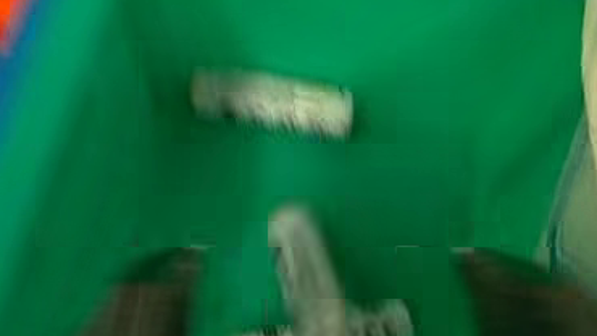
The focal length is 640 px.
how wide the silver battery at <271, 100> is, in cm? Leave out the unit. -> 1.6
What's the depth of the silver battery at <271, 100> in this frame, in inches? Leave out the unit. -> 8.1
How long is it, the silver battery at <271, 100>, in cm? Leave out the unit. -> 5.3
